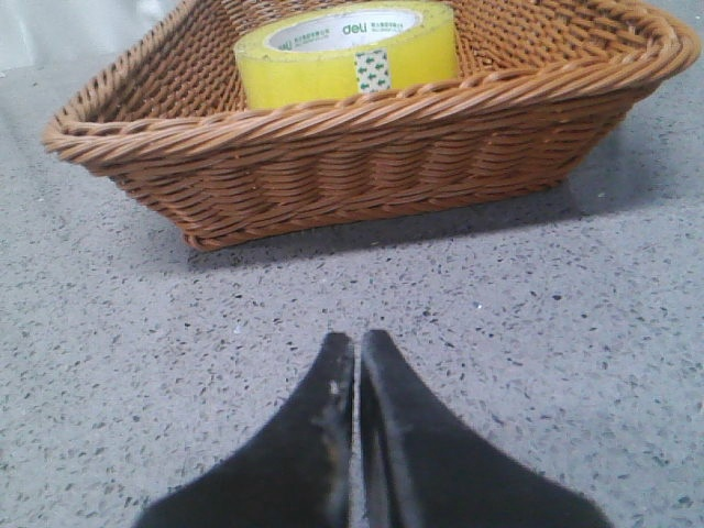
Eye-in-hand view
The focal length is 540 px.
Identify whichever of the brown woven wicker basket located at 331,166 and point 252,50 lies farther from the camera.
Point 252,50.
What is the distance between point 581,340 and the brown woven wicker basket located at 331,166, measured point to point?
10.6 centimetres.
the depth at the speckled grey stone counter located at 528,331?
17.8 centimetres.
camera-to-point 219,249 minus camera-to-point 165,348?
4.6 centimetres.
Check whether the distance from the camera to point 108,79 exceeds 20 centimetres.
Yes.
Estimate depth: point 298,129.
18.0 centimetres.
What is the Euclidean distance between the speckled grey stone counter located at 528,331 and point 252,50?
18.2 centimetres.
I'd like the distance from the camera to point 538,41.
29.5 centimetres.
